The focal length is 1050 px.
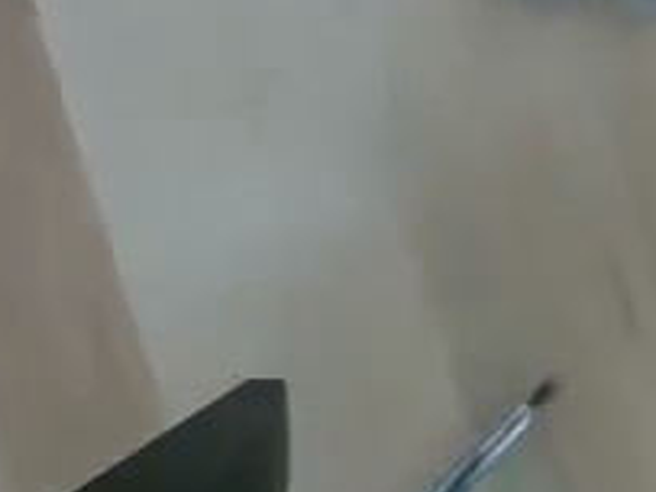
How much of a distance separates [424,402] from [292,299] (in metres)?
0.03

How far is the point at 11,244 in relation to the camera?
0.16 metres

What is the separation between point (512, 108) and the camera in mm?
149

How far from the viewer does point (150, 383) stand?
0.523ft

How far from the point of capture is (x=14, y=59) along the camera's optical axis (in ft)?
0.53

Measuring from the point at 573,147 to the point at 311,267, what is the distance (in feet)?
0.14

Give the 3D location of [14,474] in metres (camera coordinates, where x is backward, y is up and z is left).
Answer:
(-0.163, -0.034, 0.047)

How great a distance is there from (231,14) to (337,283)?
4.2cm

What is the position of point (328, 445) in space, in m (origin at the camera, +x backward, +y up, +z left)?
(-0.155, -0.029, 0.000)

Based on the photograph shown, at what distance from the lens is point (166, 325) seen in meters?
0.16

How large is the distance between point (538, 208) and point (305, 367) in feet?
0.14

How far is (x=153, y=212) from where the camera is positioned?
15.8 centimetres

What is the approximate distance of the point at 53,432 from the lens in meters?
0.16

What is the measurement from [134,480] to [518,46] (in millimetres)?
93

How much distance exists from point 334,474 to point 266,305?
0.03 metres

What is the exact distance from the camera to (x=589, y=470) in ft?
0.49

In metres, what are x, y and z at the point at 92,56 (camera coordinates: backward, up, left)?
(-0.159, 0.028, 0.034)

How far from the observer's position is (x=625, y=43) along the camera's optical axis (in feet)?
0.48
